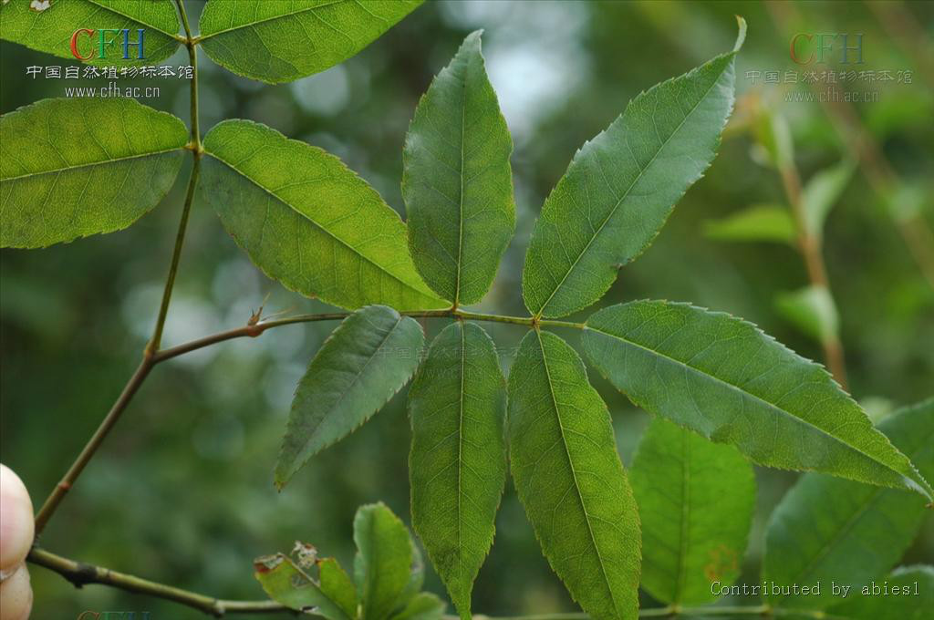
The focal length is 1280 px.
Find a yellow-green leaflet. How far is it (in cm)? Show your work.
Position in the image: (309, 220)
Opposite edges: (204, 139), (440, 307)
Apparent size = √((440 − 204)² + (307 − 139)²) = 290 px
Actual size ≈ 4.2 cm
Depth = focal length × actual size ÷ apparent size = 1280 × 4.2 ÷ 290 = 18.5 cm
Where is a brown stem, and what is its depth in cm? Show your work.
Position in the image: (91, 444)
Opposite edges: (36, 534), (151, 356)
Apparent size = √((151 − 36)² + (534 − 356)²) = 212 px
Actual size ≈ 3.2 cm
Depth = focal length × actual size ÷ apparent size = 1280 × 3.2 ÷ 212 = 19.3 cm
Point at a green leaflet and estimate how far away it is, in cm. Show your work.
Position in the image: (626, 188)
Opposite edges: (531, 311), (743, 23)
Apparent size = √((743 − 531)² + (311 − 23)²) = 358 px
Actual size ≈ 5.1 cm
Depth = focal length × actual size ÷ apparent size = 1280 × 5.1 ÷ 358 = 18.2 cm
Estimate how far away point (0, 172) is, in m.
0.181
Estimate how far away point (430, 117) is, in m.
0.181
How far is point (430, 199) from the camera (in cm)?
18.3
